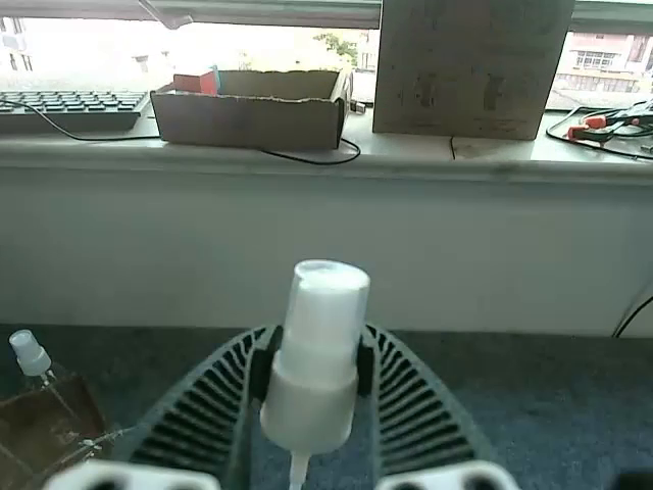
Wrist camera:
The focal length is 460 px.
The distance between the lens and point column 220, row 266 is 0.568 metres.
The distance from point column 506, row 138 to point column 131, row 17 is 0.695 metres.
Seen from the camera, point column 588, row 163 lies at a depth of 0.466 metres.
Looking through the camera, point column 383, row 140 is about 0.496 metres away.
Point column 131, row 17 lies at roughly 0.819 metres from the camera.
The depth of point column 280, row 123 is 0.431 metres.
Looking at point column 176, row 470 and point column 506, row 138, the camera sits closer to point column 176, row 470.
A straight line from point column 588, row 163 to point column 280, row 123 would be 0.310 metres long.
